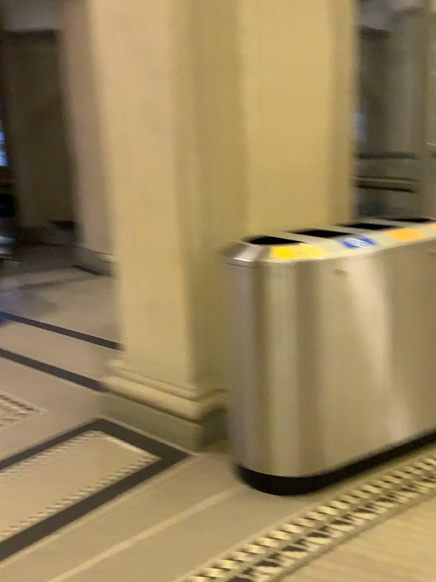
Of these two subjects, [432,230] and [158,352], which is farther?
[158,352]

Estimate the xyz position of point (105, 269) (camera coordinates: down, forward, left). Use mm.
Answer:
(-113, 3230, 578)

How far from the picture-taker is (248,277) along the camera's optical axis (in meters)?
2.38

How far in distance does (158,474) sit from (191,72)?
5.84ft

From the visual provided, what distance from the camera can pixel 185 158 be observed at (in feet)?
9.54

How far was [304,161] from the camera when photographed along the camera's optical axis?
3.20 metres

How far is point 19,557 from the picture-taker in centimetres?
223

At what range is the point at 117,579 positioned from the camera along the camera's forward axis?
2102 mm

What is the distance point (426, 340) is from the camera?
2930 millimetres

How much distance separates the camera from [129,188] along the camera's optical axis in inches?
115

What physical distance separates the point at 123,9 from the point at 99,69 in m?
0.30

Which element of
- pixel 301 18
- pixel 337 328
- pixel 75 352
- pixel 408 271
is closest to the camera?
pixel 337 328

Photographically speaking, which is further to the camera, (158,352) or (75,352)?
(75,352)

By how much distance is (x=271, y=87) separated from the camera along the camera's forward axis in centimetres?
293

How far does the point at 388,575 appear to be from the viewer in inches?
81.4

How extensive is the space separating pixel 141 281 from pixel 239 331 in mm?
761

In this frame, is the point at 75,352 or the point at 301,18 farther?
the point at 75,352

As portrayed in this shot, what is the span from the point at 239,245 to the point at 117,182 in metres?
0.81

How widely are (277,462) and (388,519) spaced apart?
458 millimetres

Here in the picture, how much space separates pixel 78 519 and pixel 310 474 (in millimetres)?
947

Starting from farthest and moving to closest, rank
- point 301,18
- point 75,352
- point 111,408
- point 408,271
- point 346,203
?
point 75,352
point 346,203
point 111,408
point 301,18
point 408,271

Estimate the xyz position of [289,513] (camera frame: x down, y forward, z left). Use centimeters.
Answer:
(85, 243, -27)

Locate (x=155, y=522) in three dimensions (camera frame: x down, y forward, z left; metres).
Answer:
(0.88, 2.41, 0.24)
